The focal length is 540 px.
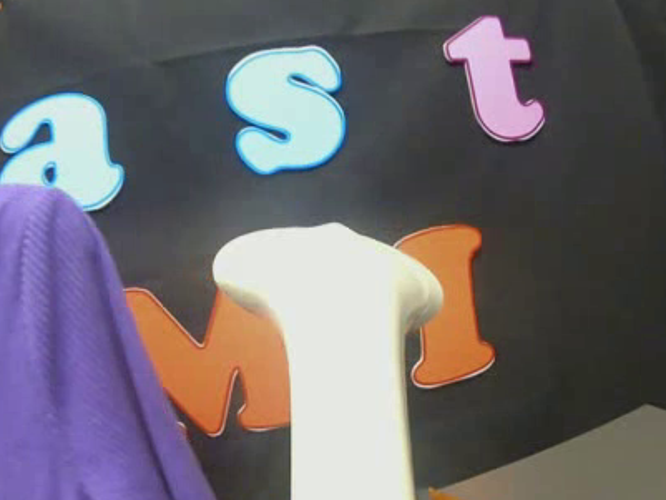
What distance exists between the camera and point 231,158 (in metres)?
0.906

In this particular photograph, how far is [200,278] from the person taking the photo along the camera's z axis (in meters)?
0.885

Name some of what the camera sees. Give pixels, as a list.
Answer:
- cream garment steamer [349, 449]

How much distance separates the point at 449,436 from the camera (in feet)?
3.147

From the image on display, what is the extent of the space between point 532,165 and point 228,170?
584 millimetres

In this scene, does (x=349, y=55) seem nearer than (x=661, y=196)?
Yes

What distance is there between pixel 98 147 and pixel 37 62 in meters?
0.248

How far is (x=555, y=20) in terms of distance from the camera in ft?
3.533

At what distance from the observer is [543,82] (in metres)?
1.048

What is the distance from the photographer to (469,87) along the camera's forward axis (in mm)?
1008

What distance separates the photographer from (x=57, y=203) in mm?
249

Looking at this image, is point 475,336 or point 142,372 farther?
point 475,336

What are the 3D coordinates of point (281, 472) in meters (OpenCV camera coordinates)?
(-0.097, 0.455, 0.899)

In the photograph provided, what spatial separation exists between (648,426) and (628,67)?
986 mm

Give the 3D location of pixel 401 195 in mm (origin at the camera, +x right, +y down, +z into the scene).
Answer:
(120, -113, 962)

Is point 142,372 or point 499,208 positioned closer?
point 142,372

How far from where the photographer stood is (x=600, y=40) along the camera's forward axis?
43.26 inches

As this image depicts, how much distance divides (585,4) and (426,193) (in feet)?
2.434
